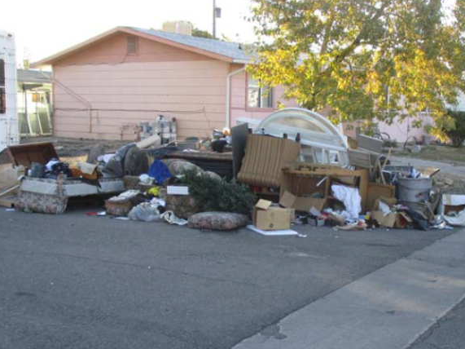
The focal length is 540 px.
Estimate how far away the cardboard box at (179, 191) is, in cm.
842.2
